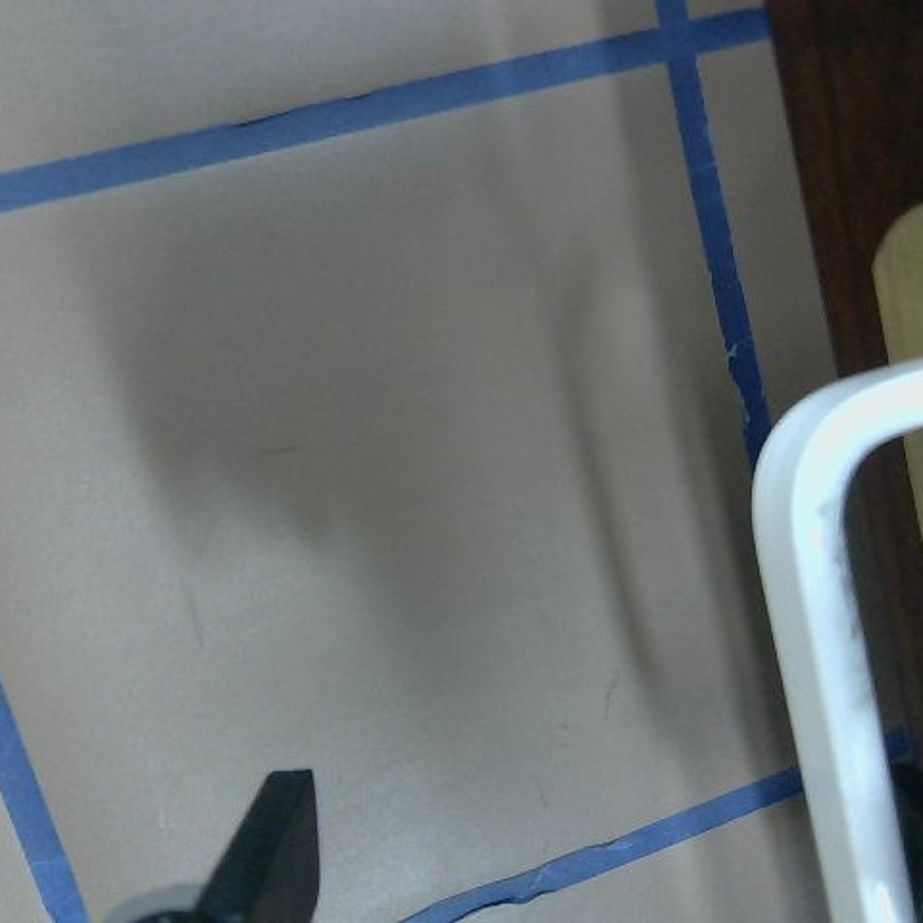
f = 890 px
Prompt: Up or down, going by the wrist camera, to point the end effector at the white bent handle at column 820, row 443?
Response: Up

Prompt: How far do I shift left or right to line up with the white bent handle at column 820, row 443? Answer in millimetres.
Response: 38 mm right

